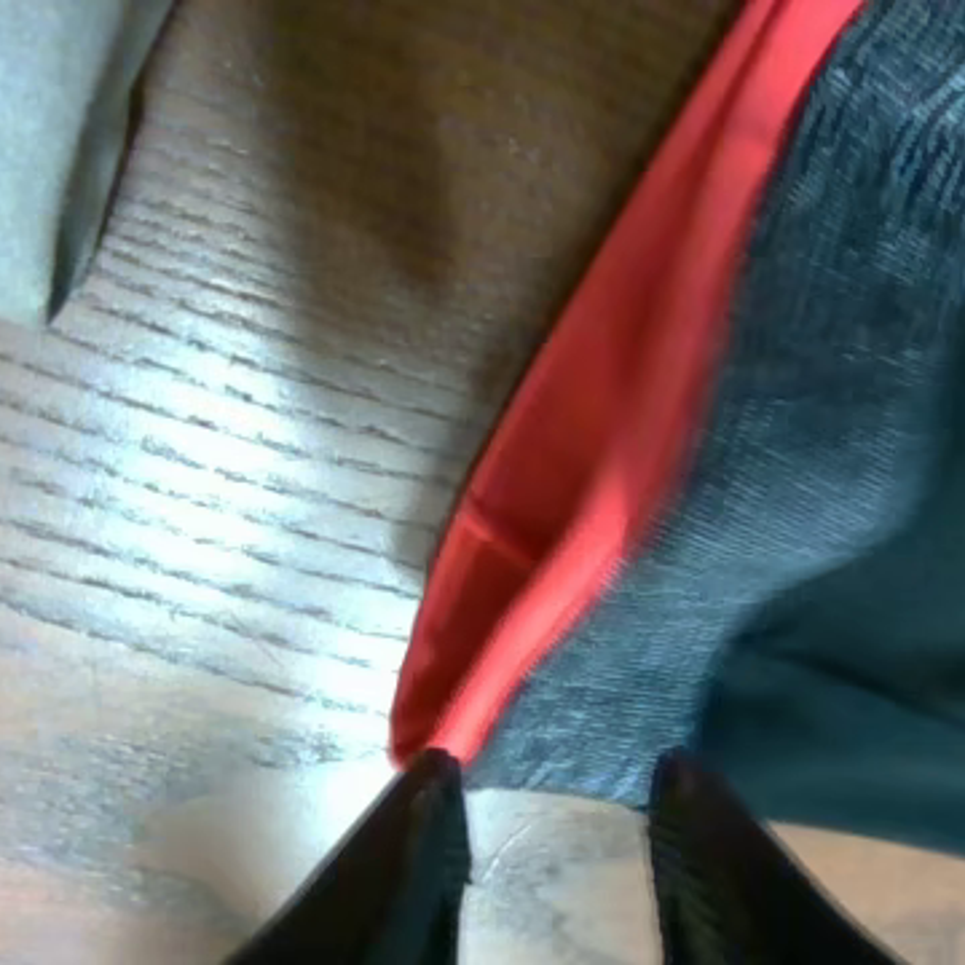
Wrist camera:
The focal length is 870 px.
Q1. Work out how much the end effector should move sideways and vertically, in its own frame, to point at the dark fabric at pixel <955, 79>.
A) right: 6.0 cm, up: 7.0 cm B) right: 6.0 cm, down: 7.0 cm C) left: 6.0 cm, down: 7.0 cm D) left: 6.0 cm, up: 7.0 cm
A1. A)

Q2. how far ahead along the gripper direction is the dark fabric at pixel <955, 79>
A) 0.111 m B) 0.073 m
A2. B)

